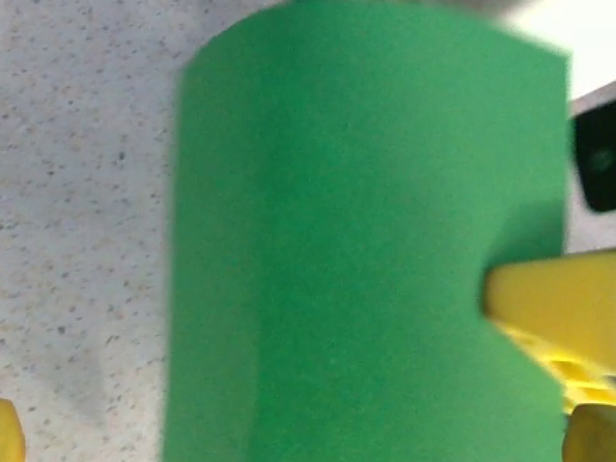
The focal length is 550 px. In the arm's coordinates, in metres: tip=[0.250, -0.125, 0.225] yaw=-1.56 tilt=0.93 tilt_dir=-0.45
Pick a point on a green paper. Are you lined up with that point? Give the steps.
Green paper: at (374, 147)
Going straight down, the gripper lands at: (69, 420)
Error right in the picture ≈ 0.037 m
Error up in the picture ≈ 0.073 m
Picture right, in the arm's axes = (cos(yaw), sin(yaw)) = (cos(-1.56), sin(-1.56)) = (0.011, -1.000)
Picture up, in the arm's axes = (-sin(yaw), cos(yaw)) = (1.000, 0.011)
Move = error right × picture right + error up × picture up = 0.037 × (0.011, -1.000) + 0.073 × (1.000, 0.011) = (0.073, -0.036) m
New position = tip + move = (0.250, -0.125) + (0.073, -0.036) = (0.323, -0.161) m
Distance to move = √(0.073² + (-0.036)²) = 0.081 m
Lined up (within 0.02 m)? 0.081 ≥ 0.02, so no
